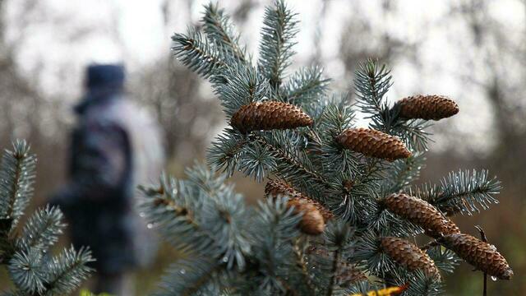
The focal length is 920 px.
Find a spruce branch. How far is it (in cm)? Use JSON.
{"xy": [462, 191], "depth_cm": 112.7}
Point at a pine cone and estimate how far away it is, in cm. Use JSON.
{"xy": [269, 117], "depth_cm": 101.8}
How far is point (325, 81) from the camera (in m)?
1.245
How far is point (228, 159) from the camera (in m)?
1.091
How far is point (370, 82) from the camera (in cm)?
115.2
